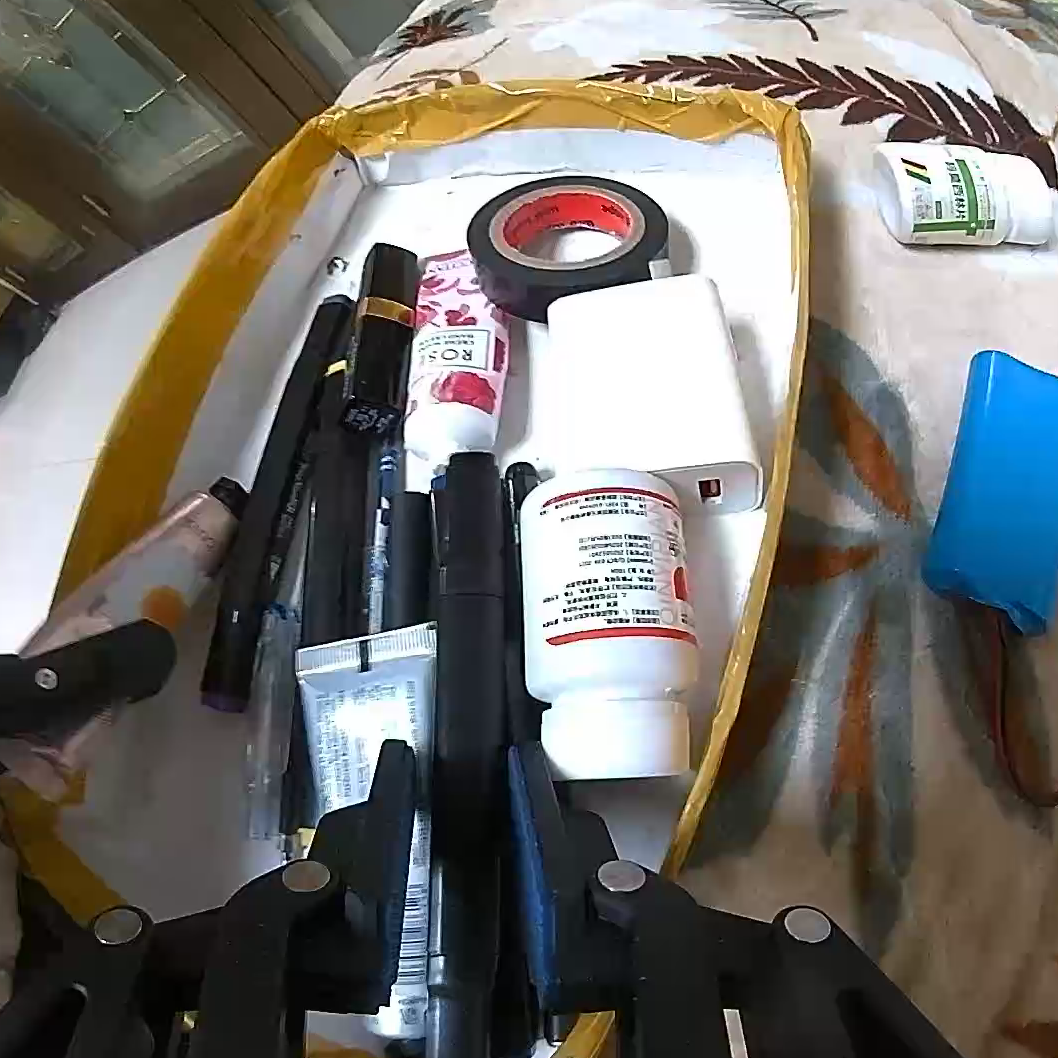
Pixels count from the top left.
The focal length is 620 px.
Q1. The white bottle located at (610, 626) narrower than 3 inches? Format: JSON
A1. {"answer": true}

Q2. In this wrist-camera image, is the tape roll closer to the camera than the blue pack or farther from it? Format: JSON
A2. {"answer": "farther"}

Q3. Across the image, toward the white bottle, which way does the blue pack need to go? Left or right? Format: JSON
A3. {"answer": "left"}

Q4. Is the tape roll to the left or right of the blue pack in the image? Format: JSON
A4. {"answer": "left"}

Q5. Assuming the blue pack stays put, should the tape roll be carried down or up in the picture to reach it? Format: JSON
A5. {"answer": "down"}

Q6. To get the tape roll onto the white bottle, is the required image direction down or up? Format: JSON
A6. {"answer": "down"}

